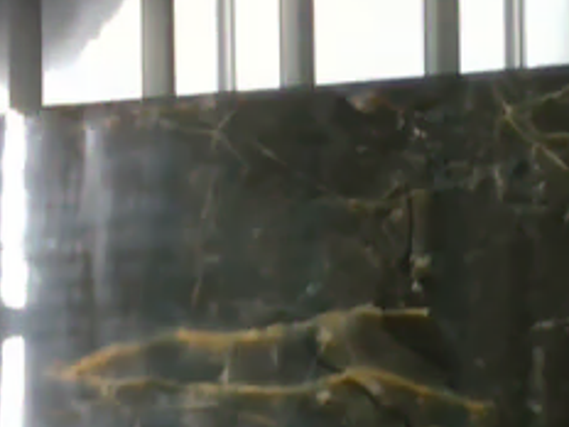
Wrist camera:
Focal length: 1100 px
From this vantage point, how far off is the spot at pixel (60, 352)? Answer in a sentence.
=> Along the camera's viewing axis, the spot at pixel (60, 352) is 318 millimetres out.
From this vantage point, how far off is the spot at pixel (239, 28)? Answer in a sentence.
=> Along the camera's viewing axis, the spot at pixel (239, 28) is 308 millimetres out.
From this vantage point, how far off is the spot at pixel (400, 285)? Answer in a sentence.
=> Along the camera's viewing axis, the spot at pixel (400, 285) is 285 millimetres out.
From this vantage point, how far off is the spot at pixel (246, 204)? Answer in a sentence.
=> Along the camera's viewing axis, the spot at pixel (246, 204) is 302 millimetres out.
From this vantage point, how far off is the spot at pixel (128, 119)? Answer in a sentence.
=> Along the camera's viewing axis, the spot at pixel (128, 119) is 316 millimetres out.
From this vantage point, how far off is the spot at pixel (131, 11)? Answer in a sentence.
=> Along the camera's viewing axis, the spot at pixel (131, 11) is 319 millimetres out.
